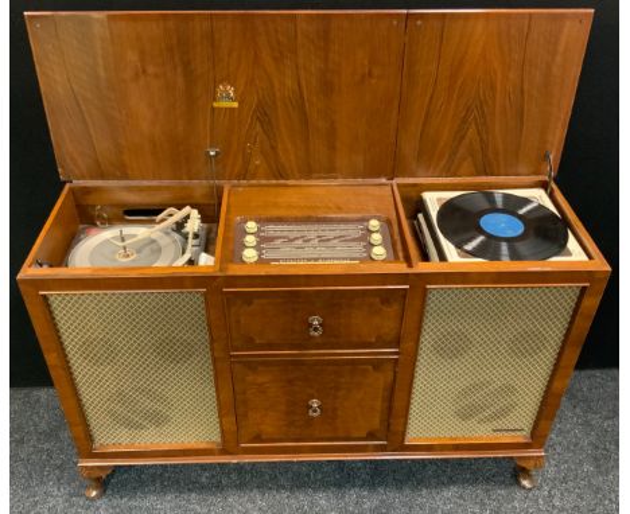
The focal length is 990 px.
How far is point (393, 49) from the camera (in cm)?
223.6
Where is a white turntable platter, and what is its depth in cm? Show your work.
Pixel: (135, 253)
Opposite edges: (70, 252), (181, 246)
Apparent span = √((181 − 70)² + (252 − 246)²) = 111 px
Physical span ≈ 25.7 cm
Depth = focal length × physical span ÷ apparent span = 990 × 25.7 ÷ 111 = 229.2 cm
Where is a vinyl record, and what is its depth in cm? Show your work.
Pixel: (502, 226)
Opposite edges: (438, 215), (567, 238)
Apparent span = √((567 − 438)² + (238 − 215)²) = 131 px
Physical span ≈ 30.3 cm
Depth = focal length × physical span ÷ apparent span = 990 × 30.3 ÷ 131 = 229.0 cm
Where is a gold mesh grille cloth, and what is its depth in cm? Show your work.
Pixel: (140, 365)
Opposite edges: (77, 294), (206, 440)
Apparent span = √((206 − 77)² + (440 − 294)²) = 195 px
Physical span ≈ 45.4 cm
Depth = focal length × physical span ÷ apparent span = 990 × 45.4 ÷ 195 = 230.5 cm
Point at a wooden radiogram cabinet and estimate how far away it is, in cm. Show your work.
Pixel: (304, 163)
Opposite edges: (38, 240), (587, 236)
Apparent span = √((587 − 38)² + (240 − 236)²) = 549 px
Physical span ≈ 127.6 cm
Depth = focal length × physical span ÷ apparent span = 990 × 127.6 ÷ 549 = 230.1 cm
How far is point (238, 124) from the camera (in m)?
2.33
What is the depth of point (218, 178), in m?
2.40
